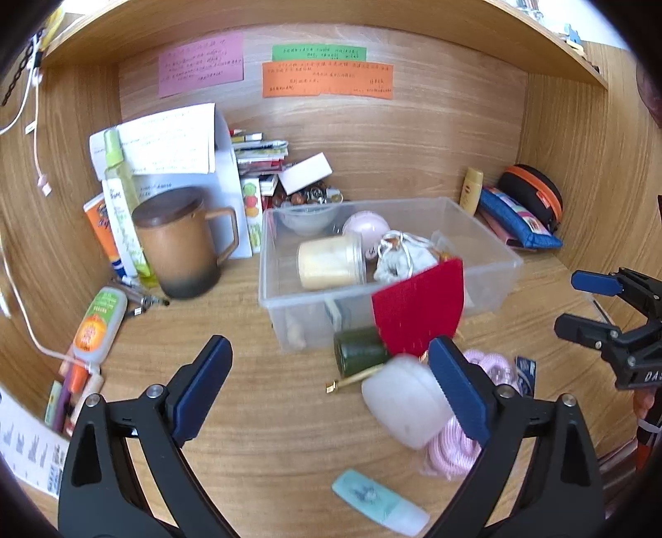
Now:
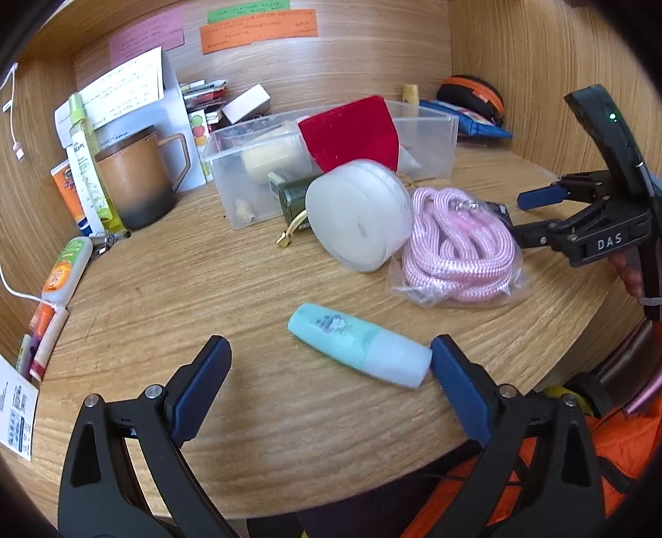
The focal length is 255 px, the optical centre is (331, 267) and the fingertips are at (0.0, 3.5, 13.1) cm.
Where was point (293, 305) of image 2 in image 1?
[335, 460]
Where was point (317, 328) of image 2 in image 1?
[355, 497]
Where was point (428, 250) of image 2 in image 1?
[454, 440]
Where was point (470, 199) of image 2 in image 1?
[507, 365]
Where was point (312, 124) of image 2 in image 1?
[384, 299]
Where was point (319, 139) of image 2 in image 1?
[389, 316]
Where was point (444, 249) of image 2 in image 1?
[464, 442]
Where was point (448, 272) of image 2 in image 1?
[462, 468]
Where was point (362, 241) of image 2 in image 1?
[405, 435]
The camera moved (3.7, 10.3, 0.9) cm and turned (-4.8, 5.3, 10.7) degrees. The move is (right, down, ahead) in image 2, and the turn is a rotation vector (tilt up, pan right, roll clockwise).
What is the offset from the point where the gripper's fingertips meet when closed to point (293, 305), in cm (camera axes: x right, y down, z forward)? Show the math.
In image 1: (335, 460)
Lens distortion: too large to triangulate
Depth by eye ≈ 14.9 cm
Right of the camera = (x − centre x) × depth ÷ focal length = (293 − 331) × 14.9 ÷ 255 = -2.2 cm
Down from the camera = (y − centre y) × depth ÷ focal length = (305 − 267) × 14.9 ÷ 255 = 2.2 cm
Offset = (right, down, depth) − fingertips = (-2.2, 2.2, 14.9) − (0.0, 3.5, 13.1) = (-2.2, -1.3, 1.8) cm
If I closed now, would that point be between the fingertips? no
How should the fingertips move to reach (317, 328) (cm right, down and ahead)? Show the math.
In image 1: (355, 497)
Lens distortion: too large to triangulate
Depth by eye ≈ 11.9 cm
Right of the camera = (x − centre x) × depth ÷ focal length = (317 − 331) × 11.9 ÷ 255 = -0.7 cm
Down from the camera = (y − centre y) × depth ÷ focal length = (328 − 267) × 11.9 ÷ 255 = 2.8 cm
Offset = (right, down, depth) − fingertips = (-0.7, 2.8, 11.9) − (0.0, 3.5, 13.1) = (-0.7, -0.7, -1.2) cm
If I closed now, would that point be between the fingertips? yes
